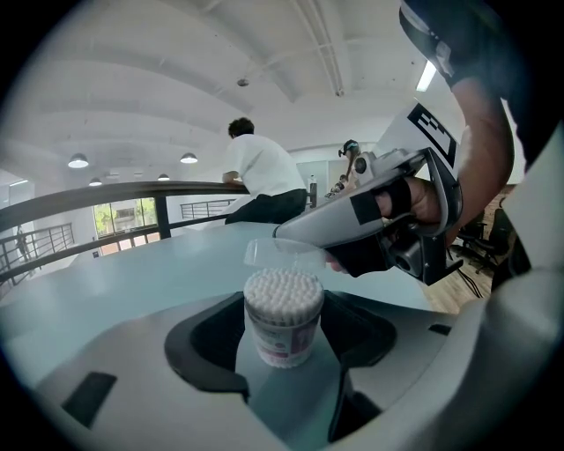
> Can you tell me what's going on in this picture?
A gripper is positioned around an open tub of cotton swabs while a person's hand works a second gripper device near its clear lid, and someone in a white top leans on a railing in the background.
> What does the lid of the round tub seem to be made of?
It looks like clear plastic.
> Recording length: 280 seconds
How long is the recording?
The recording is 280 seconds long.
> How far does point 276,116 lie from the point of view of this shot? Give it in m.
2.97
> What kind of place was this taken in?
It appears to be a bright indoor space with a white ceiling, hanging lamps and a railing.
> What is the depth value of point 188,134? Give it in m.
3.43
> is point 319,160 more distant from the lens than the white shirt at 256,172
yes
